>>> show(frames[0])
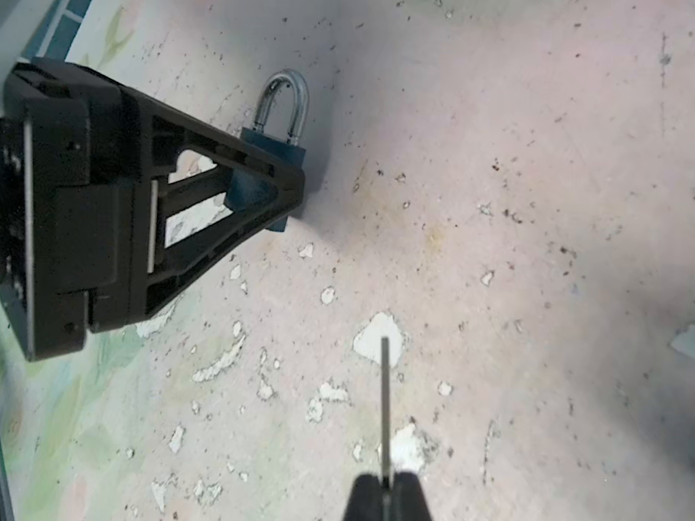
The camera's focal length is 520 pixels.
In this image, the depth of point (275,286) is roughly 0.23 metres.
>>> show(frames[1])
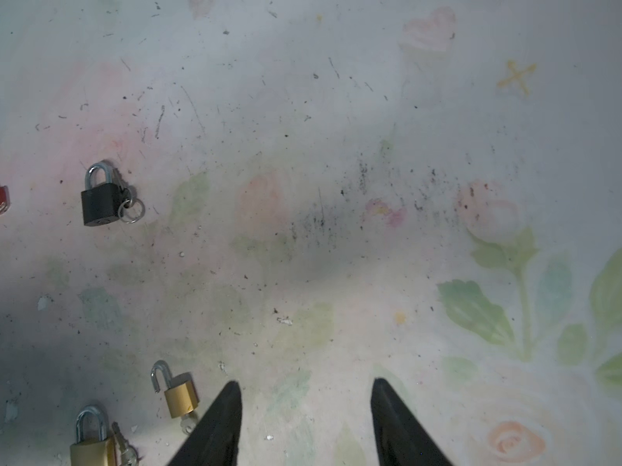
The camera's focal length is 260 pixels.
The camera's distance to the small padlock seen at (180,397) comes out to 0.19 metres.
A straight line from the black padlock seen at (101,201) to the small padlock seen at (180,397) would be 0.16 metres long.
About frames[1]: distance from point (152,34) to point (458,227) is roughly 0.30 metres
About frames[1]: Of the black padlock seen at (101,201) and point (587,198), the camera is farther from the black padlock seen at (101,201).
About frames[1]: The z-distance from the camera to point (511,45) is 0.19 metres.
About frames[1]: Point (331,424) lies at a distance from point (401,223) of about 0.14 metres.
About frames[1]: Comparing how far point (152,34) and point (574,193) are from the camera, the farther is point (152,34).
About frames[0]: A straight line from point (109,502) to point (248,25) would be 0.25 metres long.
